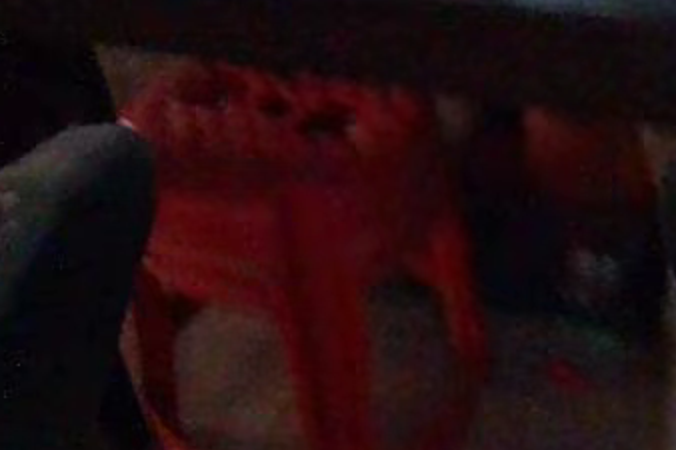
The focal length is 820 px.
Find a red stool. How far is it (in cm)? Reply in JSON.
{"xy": [305, 187], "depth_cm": 60.2}
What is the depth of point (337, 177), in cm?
61.4
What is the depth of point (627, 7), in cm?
32.0
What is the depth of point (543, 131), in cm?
85.7
